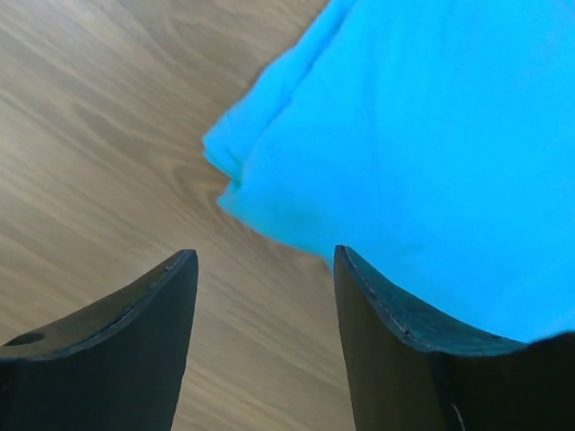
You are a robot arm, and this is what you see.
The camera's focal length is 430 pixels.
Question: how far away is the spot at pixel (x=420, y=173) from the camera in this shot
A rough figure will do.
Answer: I'd say 24 centimeters.

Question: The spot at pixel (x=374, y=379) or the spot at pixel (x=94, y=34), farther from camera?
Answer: The more distant is the spot at pixel (x=94, y=34).

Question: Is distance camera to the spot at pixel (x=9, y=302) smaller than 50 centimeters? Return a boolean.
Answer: true

